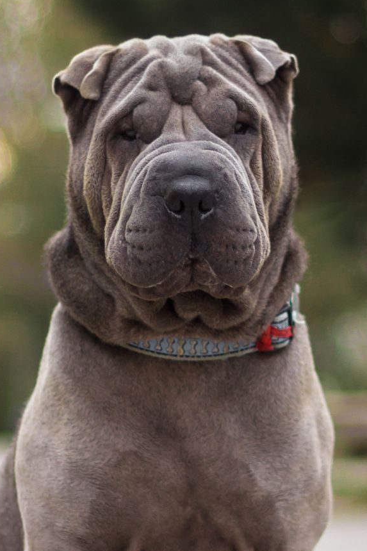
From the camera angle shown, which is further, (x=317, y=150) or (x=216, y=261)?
(x=317, y=150)

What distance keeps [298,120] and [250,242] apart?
10.8m

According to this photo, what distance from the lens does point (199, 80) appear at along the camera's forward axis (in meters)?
2.94

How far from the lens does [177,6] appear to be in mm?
13794

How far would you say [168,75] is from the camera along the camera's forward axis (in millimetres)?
2932

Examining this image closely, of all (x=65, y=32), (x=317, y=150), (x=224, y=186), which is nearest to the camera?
(x=224, y=186)

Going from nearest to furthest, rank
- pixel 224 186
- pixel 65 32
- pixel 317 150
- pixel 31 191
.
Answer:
pixel 224 186, pixel 317 150, pixel 65 32, pixel 31 191

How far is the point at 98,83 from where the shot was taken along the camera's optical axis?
302 centimetres

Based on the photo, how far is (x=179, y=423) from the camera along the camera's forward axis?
9.68 ft

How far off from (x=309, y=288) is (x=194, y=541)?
30.6m

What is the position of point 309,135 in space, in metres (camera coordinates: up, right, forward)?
(1.34, 1.21, 13.39)

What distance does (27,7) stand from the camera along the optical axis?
78.0 ft

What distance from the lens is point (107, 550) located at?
2.92 metres

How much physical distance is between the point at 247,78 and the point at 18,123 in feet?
75.9

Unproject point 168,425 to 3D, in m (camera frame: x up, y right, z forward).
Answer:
(-0.32, -0.03, 2.95)

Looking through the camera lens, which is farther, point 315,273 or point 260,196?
point 315,273

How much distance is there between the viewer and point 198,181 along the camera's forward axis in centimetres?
271

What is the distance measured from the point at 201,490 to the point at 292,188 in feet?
2.31

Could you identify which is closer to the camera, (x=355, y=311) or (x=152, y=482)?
(x=152, y=482)

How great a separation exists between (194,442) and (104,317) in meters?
0.33

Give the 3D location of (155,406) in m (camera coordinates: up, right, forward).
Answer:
(-0.28, -0.06, 2.97)

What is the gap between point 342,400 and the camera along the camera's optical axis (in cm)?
2406

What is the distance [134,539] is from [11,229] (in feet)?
121
